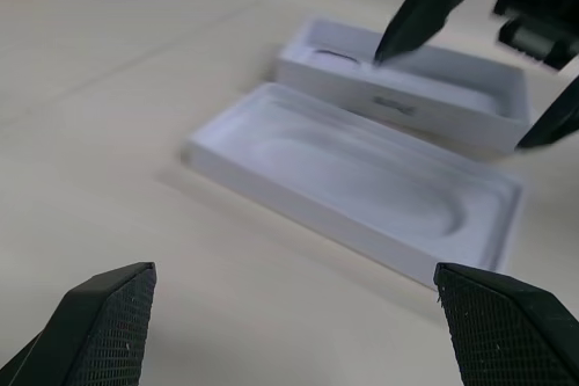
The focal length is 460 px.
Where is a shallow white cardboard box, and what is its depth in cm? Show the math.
Pixel: (395, 196)
Endpoints: (206, 126), (508, 245)
Size in the image = sqrt((508 - 206)^2 + (245 - 126)^2) = 325 px
Actual size: about 18.1 cm
Distance = focal length * actual size / size in the image = 460 * 18.1 / 325 = 25.6 cm
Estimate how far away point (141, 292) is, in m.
0.09
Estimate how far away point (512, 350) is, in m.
0.07
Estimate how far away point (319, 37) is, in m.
0.37
